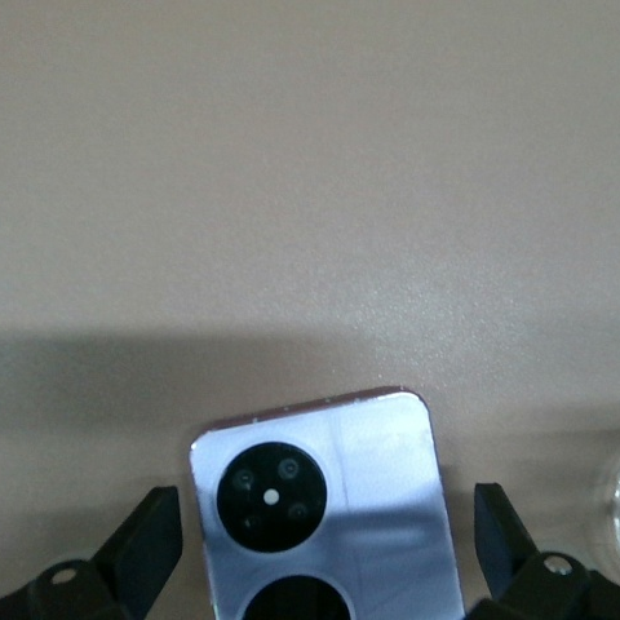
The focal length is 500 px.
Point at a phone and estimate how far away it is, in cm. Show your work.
Location: (319, 510)
Edge pixels: (204, 539), (444, 500)
Apparent size = √((444 - 204)² + (539 - 500)²) = 243 px
Actual size ≈ 7.3 cm
Distance = focal length × actual size / apparent size = 500 × 7.3 / 243 = 15.0 cm
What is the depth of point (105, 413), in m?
0.16
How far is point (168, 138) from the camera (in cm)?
16.7
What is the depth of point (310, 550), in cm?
15.0
